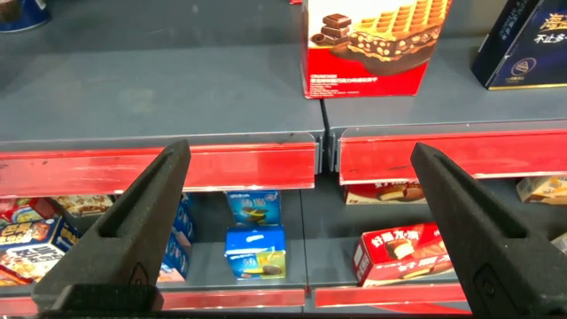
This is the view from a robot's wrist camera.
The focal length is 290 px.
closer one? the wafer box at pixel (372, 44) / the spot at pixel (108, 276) spot at pixel (108, 276)
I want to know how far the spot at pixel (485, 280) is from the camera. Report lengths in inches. 3.1
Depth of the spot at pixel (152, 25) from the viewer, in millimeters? 320
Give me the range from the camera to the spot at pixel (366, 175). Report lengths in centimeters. 22.6
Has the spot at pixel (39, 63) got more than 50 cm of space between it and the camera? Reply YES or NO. NO
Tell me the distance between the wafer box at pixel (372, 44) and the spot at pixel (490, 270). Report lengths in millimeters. 167
